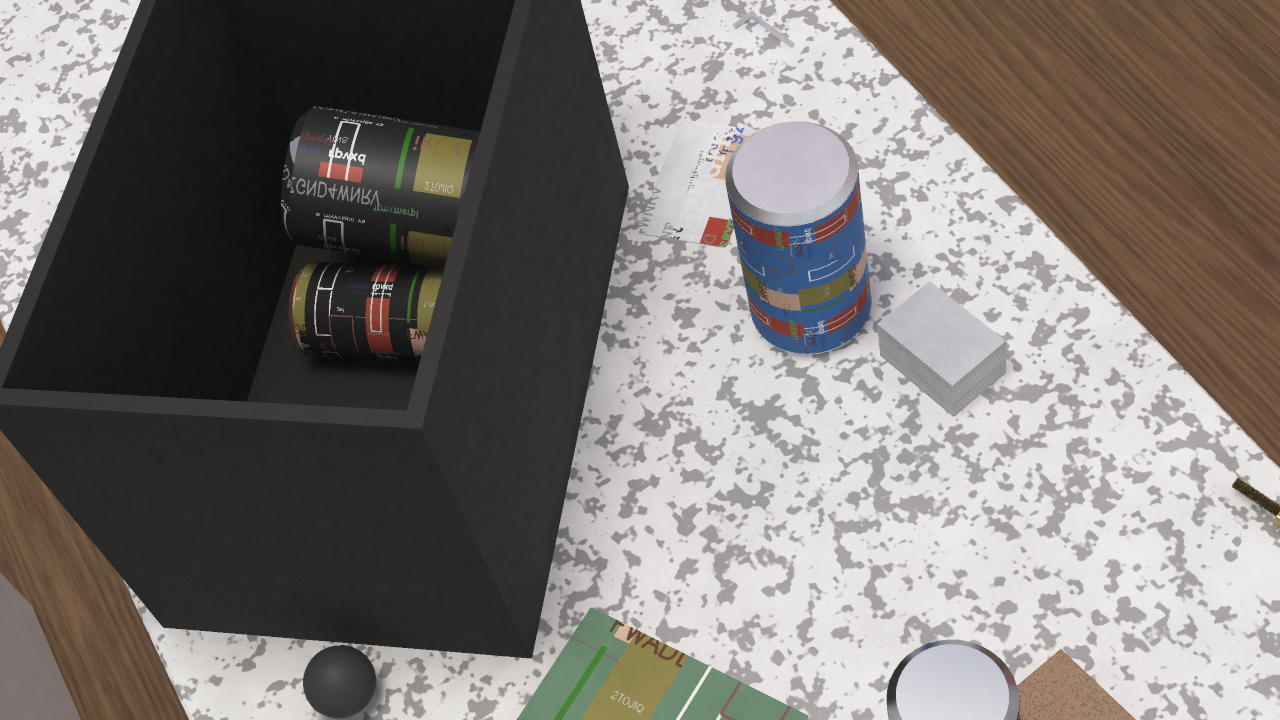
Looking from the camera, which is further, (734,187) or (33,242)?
(33,242)

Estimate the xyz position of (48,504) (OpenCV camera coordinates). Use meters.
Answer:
(-0.588, 0.144, 1.911)

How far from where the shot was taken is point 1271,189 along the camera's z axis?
1888mm

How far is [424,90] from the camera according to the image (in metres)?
1.06

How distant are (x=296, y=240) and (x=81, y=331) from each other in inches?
6.14

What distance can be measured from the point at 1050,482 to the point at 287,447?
0.39 meters

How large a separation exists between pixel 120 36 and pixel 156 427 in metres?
0.52

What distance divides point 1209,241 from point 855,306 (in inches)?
37.96

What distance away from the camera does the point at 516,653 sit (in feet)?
3.14

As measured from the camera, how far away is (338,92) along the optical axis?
3.530 feet

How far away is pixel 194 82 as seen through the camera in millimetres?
992

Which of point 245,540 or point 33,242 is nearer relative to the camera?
point 245,540

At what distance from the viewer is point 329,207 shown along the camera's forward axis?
0.99 meters

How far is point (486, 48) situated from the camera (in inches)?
40.33

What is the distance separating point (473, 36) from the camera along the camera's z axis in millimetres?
1018

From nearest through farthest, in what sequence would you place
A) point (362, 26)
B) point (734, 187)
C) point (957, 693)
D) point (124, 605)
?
1. point (957, 693)
2. point (734, 187)
3. point (362, 26)
4. point (124, 605)

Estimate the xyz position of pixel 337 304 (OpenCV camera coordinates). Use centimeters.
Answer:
(-16.3, -3.0, 103.7)
